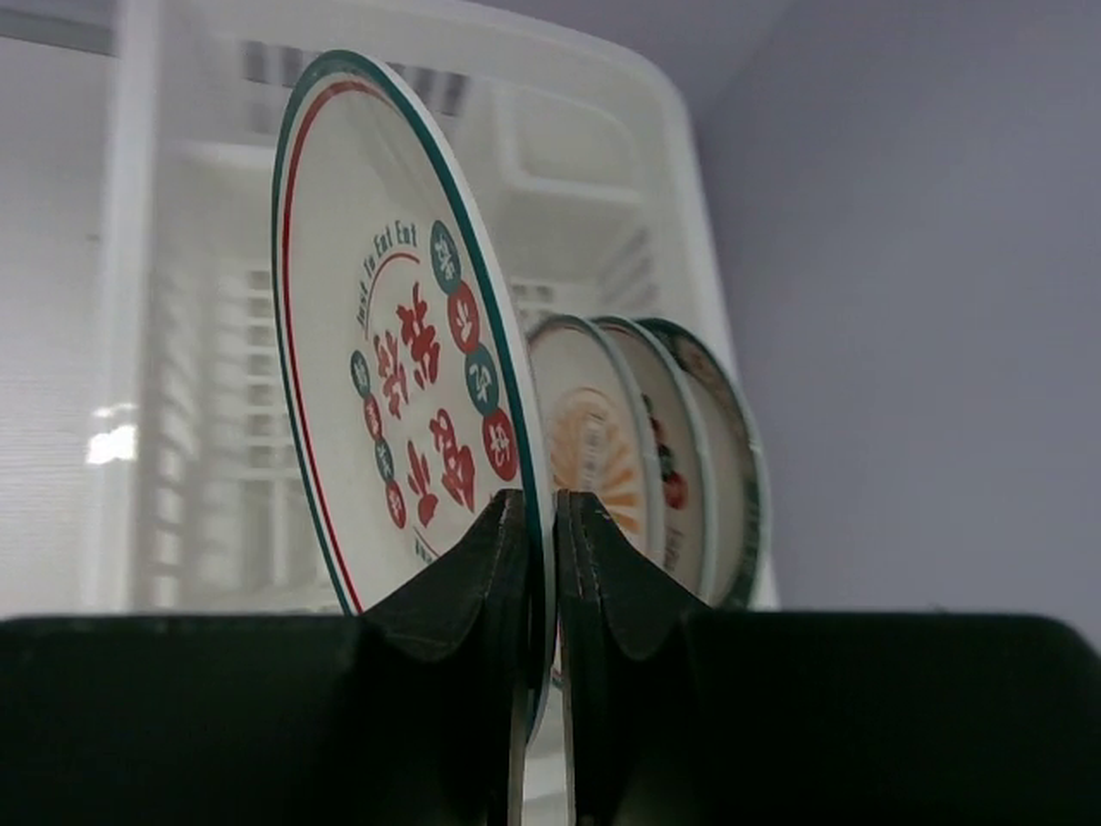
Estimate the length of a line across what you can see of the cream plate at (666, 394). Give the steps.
True span ≈ 12.1 cm
Edge pixels: (636, 324), (703, 570)
Apparent span = √((703 - 636)² + (570 - 324)²) = 255 px
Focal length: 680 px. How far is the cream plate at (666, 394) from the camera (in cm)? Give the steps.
Depth = focal length × true span / apparent span = 680 × 12.1 / 255 = 32.3 cm
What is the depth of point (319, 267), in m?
0.240
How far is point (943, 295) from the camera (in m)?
0.382
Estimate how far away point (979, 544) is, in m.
0.359
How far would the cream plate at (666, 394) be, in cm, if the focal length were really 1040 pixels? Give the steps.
Depth = focal length × true span / apparent span = 1040 × 12.1 / 255 = 49.3 cm
